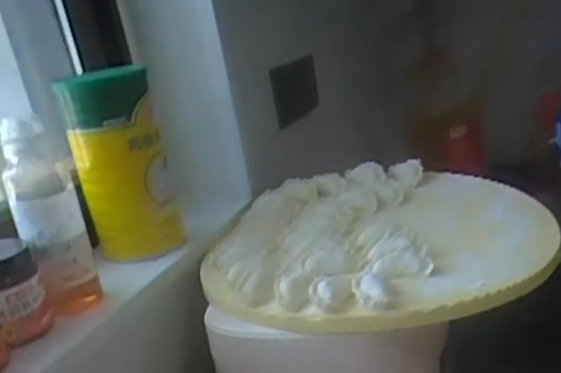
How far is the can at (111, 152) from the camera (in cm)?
79.1
